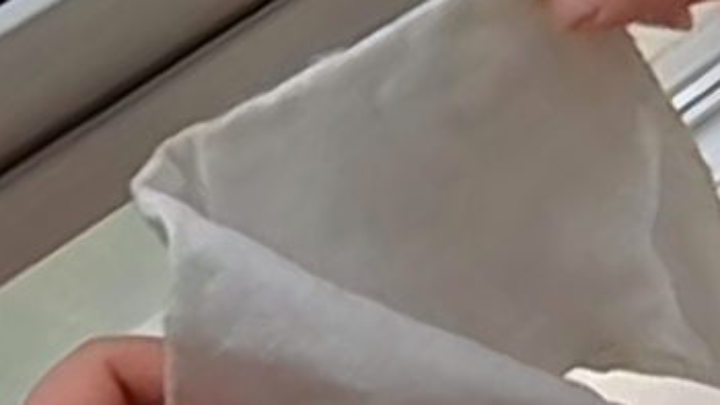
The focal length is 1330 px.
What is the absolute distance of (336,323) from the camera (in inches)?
13.38

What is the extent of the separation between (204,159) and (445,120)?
0.066 m

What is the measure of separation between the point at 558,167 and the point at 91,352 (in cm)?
12.8

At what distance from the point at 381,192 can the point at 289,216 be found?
0.088ft

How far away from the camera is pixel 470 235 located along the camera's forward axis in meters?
0.364

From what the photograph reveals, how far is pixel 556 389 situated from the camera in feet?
1.208

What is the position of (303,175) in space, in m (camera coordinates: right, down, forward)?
(-0.015, -0.007, 0.352)

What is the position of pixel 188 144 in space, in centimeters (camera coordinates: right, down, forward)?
(-4.6, -1.5, 36.0)

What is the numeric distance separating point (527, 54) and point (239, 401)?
0.369 feet

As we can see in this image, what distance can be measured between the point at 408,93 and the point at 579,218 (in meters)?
0.061

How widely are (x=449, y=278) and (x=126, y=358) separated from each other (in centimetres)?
9.2

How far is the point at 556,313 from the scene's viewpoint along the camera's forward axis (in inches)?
14.98

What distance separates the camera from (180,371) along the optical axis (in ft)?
1.079

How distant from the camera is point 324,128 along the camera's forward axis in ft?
1.123

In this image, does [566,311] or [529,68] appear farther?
[566,311]

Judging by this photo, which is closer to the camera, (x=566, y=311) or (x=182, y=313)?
(x=182, y=313)

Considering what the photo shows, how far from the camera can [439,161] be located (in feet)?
1.140

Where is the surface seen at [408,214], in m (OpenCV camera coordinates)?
(0.013, 0.003, 0.359)

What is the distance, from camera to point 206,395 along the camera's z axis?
0.334m

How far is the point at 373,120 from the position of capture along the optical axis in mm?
339

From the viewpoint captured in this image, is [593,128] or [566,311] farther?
[566,311]
